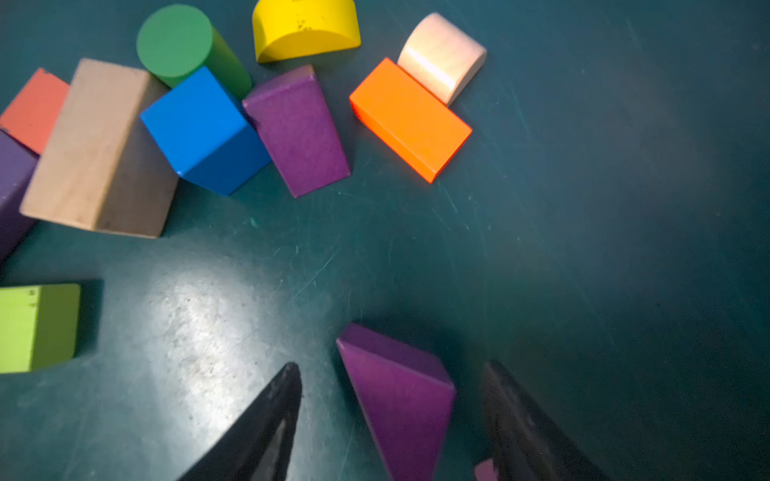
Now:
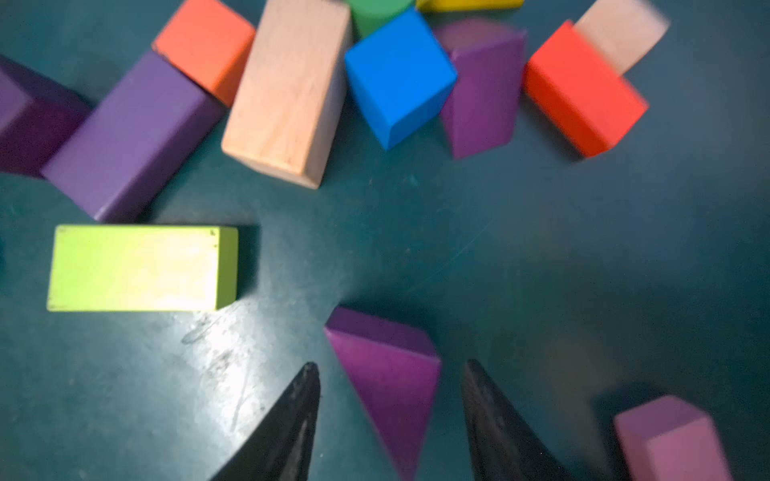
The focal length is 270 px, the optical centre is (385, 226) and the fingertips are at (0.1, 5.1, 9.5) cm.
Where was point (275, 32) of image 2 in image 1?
[78, 102]
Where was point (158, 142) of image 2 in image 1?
out of view
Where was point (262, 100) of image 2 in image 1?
[59, 164]
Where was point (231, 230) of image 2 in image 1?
[68, 287]
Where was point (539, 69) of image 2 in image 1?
[358, 105]
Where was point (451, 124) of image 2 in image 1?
[277, 166]
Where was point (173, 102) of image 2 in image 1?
[8, 172]
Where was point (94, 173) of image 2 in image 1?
out of view
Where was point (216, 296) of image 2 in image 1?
[31, 357]
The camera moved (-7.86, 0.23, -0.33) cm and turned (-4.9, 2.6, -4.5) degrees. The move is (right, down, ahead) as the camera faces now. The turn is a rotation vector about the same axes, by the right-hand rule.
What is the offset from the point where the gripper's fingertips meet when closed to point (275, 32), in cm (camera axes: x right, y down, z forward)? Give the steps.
Match in image 1: (78, 102)
Lens distortion: small
With the camera's turn undone = (78, 102) rotated by (4.9, -2.6, 4.5) degrees = (44, 37)
Parallax in x = 44 - 275 = -231 px
Pixels from centre = 44 - 385 = -341 px
Depth = (focal length × move right - pixels from centre × move ahead) / parallax = (270 × (-7.86) - (-341) × (-0.33)) / (-231) = (-2122.2 - 112.53) / (-231) = -2234.73 / (-231) = 9.7 cm
Right of the camera ≈ -4.0 cm
Down from the camera ≈ -6.5 cm
From the fingertips = (right, down, depth) - fingertips = (-4.0, -6.5, 9.7) - (0.1, 5.1, 9.5) = (-4.1, -11.6, 0.2) cm
Between the fingers? no
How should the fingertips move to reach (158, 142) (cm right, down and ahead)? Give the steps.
Match in image 1: out of view, so can't triangulate
Estimated depth ≈ 10.6 cm
Right of the camera ≈ -8.9 cm
Down from the camera ≈ -3.1 cm
From the fingertips = (right, down, depth) - fingertips = (-8.9, -3.1, 10.6) - (0.1, 5.1, 9.5) = (-9.0, -8.2, 1.1) cm
Between the fingers? no
